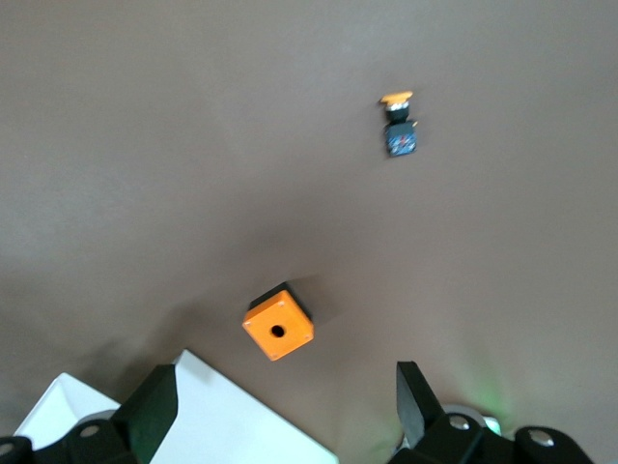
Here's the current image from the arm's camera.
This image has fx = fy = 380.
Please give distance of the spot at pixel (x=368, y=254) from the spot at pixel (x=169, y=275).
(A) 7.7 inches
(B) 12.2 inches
B

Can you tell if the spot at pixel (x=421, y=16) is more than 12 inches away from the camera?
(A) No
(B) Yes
B

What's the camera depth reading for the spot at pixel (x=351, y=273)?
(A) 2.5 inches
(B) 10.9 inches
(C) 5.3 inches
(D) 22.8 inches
D

